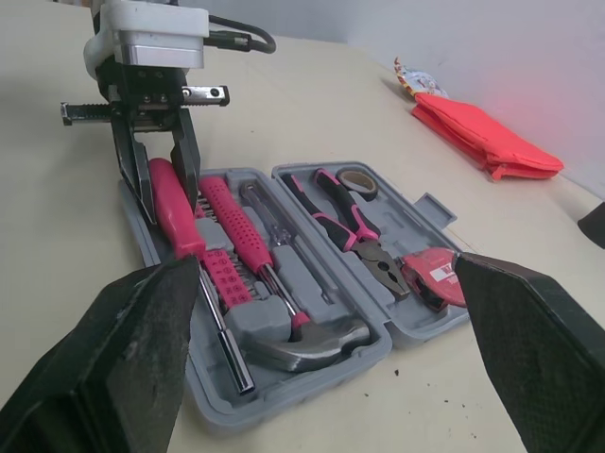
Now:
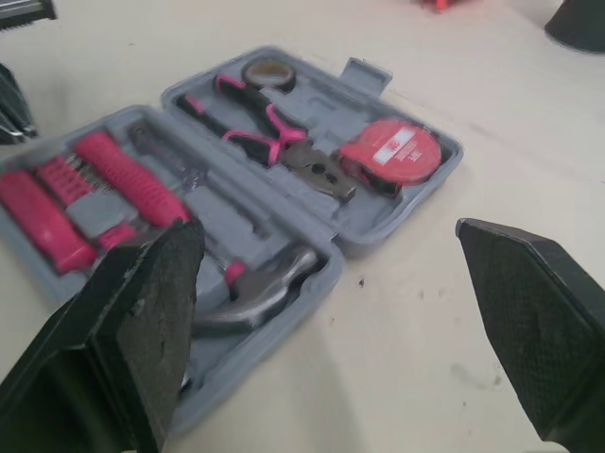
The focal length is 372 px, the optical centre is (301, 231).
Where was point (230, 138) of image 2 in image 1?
[318, 218]
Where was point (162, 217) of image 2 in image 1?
[252, 257]
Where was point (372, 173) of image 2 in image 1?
[426, 285]
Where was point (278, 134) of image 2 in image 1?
[357, 228]
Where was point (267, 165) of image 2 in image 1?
[343, 249]
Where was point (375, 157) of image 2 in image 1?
[431, 273]
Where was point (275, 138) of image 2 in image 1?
[353, 231]
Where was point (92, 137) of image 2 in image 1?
[213, 179]
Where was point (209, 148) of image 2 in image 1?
[300, 219]
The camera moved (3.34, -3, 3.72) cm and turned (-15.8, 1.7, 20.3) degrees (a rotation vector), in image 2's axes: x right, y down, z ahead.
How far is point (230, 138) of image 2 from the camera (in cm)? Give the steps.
Match in image 1: (318, 218)
Lens distortion: small
Without the rotation = (318, 218) rotated by (15.8, -1.7, -20.3) degrees = (283, 110)
Parallax in x = 283 - 230 = 53 px
Pixels from centre = 283 - 301 = -18 px
Depth = (focal length * move right - pixels from centre * move ahead) / parallax = (372 * 3.34 - (-18) * 3.72) / 53 = (1242.48 - (-66.96)) / 53 = 1309.44 / 53 = 24.7 cm
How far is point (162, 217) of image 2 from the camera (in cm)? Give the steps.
Match in image 1: (252, 257)
Lens distortion: small
Without the rotation = (252, 257) rotated by (15.8, -1.7, -20.3) degrees = (234, 173)
Parallax in x = 234 - 162 = 72 px
Pixels from centre = 234 - 301 = -67 px
Depth = (focal length * move right - pixels from centre * move ahead) / parallax = (372 * 3.34 - (-67) * 3.72) / 72 = (1242.48 - (-249.24)) / 72 = 1491.72 / 72 = 20.7 cm
